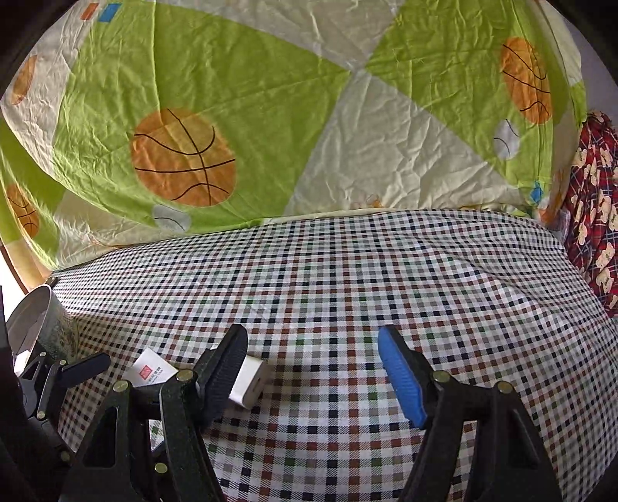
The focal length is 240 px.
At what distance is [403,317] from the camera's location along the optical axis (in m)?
0.20

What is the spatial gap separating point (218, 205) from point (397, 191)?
0.847 feet

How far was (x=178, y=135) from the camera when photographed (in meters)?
0.23

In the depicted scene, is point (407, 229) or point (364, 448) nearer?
point (364, 448)

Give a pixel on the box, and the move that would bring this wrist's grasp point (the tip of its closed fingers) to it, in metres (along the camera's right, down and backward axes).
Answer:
(149, 373), offset (-0.128, 0.047, -0.010)

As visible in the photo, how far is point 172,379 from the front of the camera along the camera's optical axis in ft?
0.22

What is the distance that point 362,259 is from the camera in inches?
10.32

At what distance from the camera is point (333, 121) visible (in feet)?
0.81

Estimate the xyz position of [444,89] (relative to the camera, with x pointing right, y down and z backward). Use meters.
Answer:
(0.173, -0.230, -0.208)

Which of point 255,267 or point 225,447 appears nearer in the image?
point 225,447

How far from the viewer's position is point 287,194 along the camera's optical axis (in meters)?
0.32

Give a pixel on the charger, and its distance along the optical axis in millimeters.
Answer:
(251, 380), 142 millimeters

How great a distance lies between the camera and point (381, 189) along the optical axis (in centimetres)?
31.5

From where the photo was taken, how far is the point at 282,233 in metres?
0.33

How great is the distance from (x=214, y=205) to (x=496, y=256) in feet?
1.28

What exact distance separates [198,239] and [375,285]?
0.28 m

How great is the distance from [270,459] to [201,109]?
34.7 centimetres

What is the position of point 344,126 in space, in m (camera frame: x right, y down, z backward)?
(0.040, -0.170, -0.252)

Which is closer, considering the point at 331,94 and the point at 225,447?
the point at 225,447
